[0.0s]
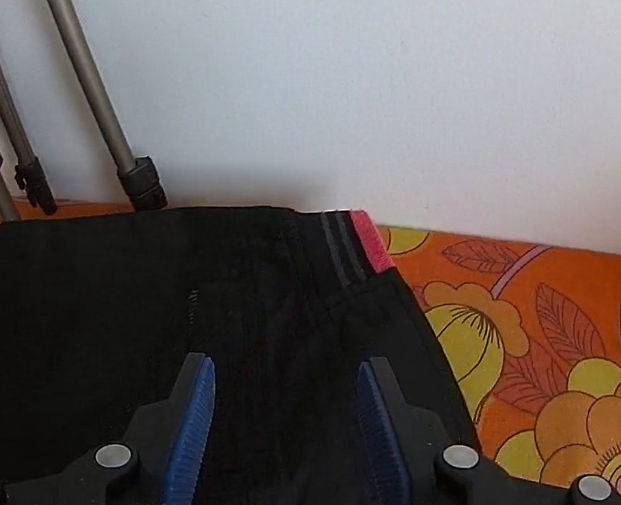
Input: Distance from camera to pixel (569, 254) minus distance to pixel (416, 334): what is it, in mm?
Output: Around 69 millimeters
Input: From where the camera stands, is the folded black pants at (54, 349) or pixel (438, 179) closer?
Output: The folded black pants at (54, 349)
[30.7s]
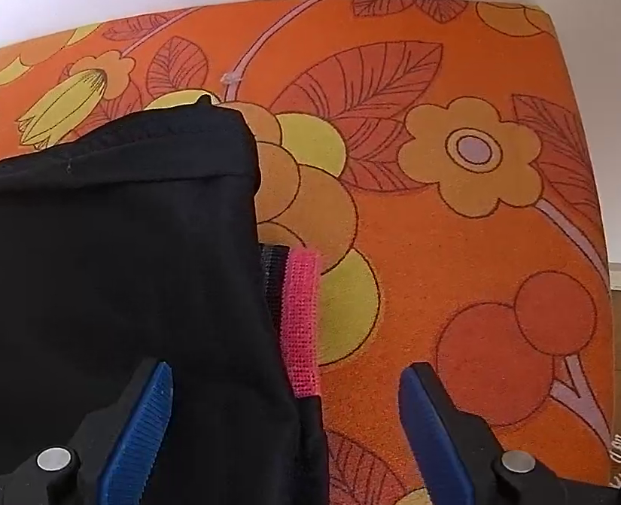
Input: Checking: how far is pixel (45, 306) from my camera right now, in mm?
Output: Around 127 millimeters
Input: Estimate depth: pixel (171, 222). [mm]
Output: Around 127 millimeters
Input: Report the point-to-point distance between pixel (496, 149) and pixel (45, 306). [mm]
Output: Around 178 millimeters
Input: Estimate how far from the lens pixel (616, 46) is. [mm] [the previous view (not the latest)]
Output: Around 182 millimeters
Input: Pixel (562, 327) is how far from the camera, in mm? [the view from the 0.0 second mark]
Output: Around 240 millimeters
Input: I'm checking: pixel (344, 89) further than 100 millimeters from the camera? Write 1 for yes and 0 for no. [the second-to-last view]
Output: 1
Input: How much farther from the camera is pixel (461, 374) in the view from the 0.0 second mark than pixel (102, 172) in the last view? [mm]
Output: 90 millimeters
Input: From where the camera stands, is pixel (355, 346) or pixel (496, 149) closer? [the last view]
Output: Pixel (355, 346)
